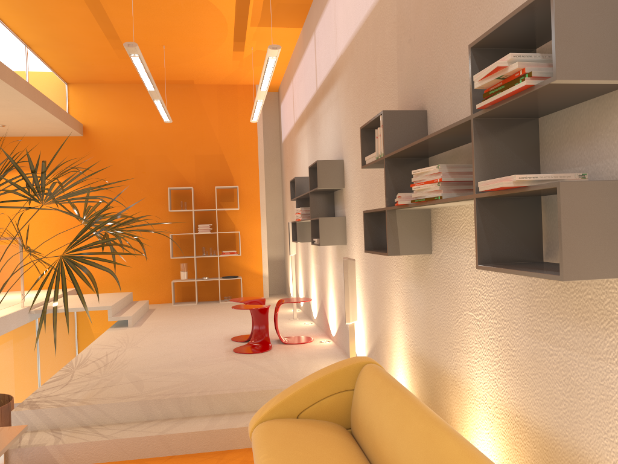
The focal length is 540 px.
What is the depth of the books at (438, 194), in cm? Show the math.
Opposite edges: (412, 195), (472, 191)
Actual span ≈ 26.6 cm
Apparent span = √((472 - 412)² + (195 - 191)²) = 60 px
Distance = focal length · actual span / apparent span = 540 · 26.6 / 60 = 239.4 cm
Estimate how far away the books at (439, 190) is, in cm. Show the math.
Opposite edges: (412, 193), (473, 186)
Actual span ≈ 26.4 cm
Apparent span = √((473 - 412)² + (193 - 186)²) = 61 px
Distance = focal length · actual span / apparent span = 540 · 26.4 / 61 = 233.7 cm
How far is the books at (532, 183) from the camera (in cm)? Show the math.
Opposite edges: (479, 190), (585, 177)
Actual span ≈ 33.1 cm
Apparent span = √((585 - 479)² + (190 - 177)²) = 107 px
Distance = focal length · actual span / apparent span = 540 · 33.1 / 107 = 167.0 cm
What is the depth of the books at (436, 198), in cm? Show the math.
Opposite edges: (411, 202), (467, 194)
Actual span ≈ 24.8 cm
Apparent span = √((467 - 411)² + (202 - 194)²) = 57 px
Distance = focal length · actual span / apparent span = 540 · 24.8 / 57 = 234.9 cm
